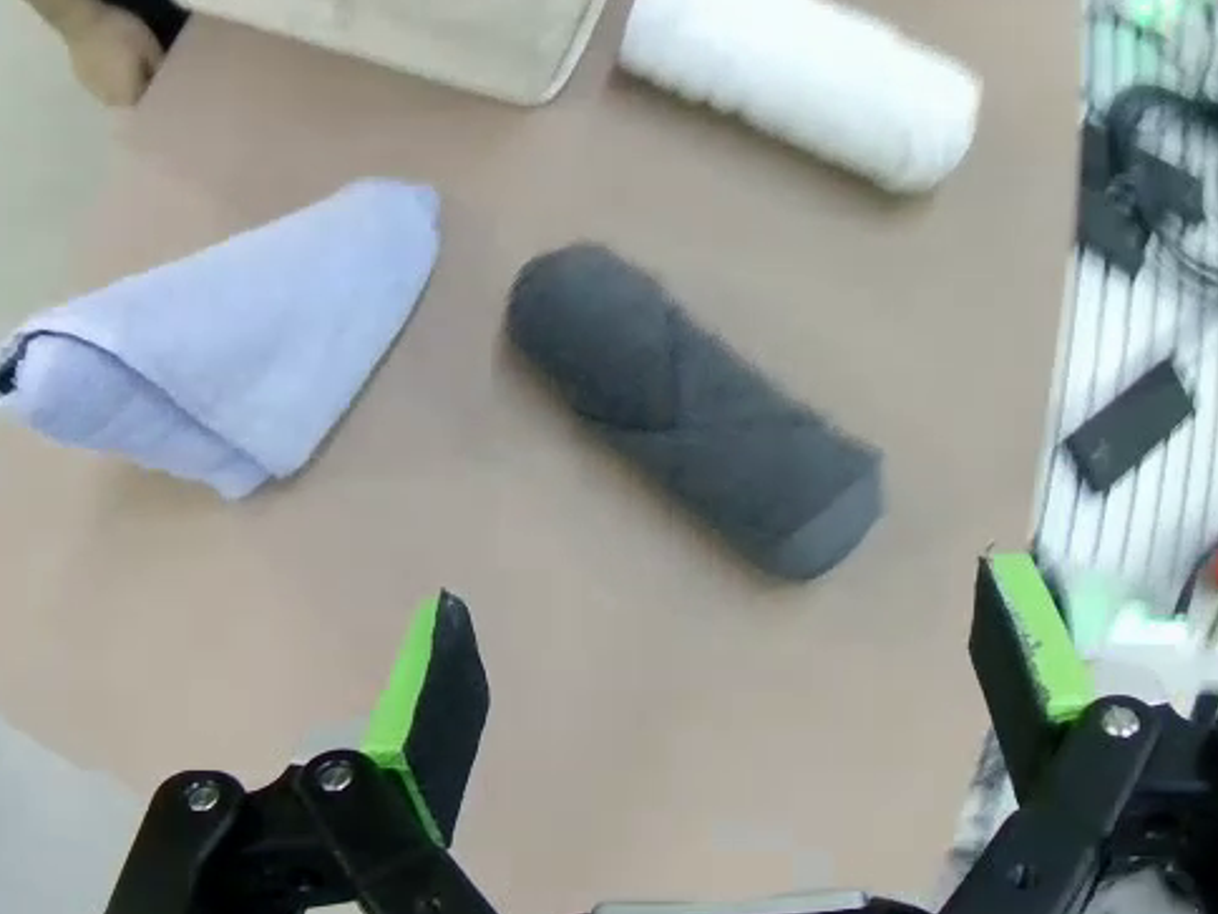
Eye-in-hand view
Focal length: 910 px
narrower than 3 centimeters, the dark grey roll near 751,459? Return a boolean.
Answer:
False
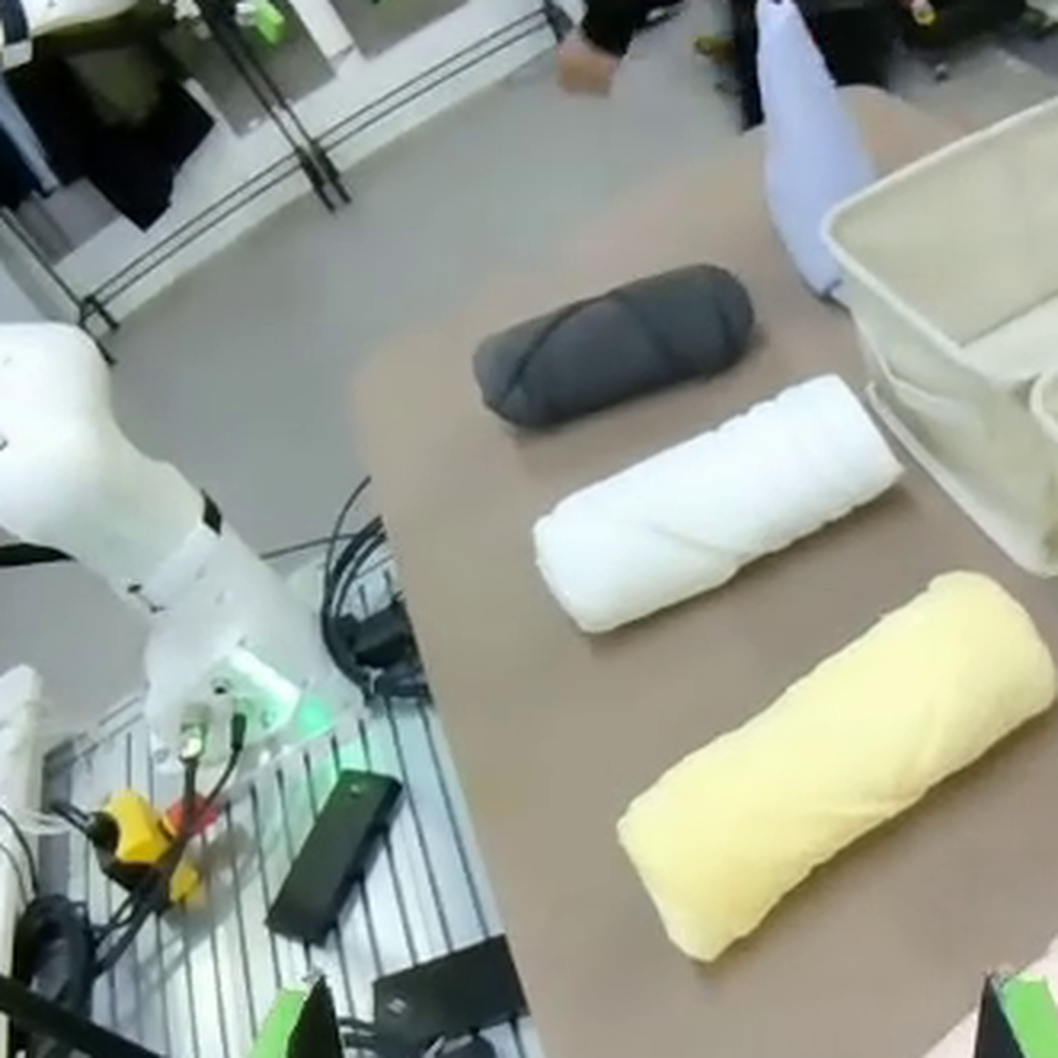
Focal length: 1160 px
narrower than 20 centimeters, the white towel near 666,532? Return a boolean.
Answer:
True
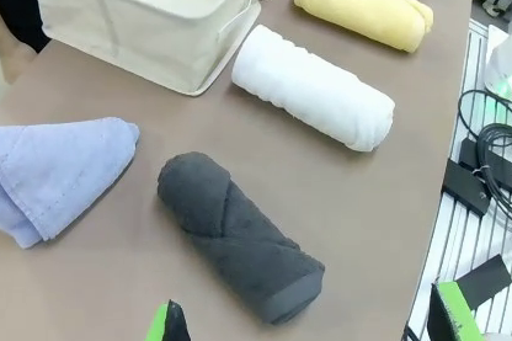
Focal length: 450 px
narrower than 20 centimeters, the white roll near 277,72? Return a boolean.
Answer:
True
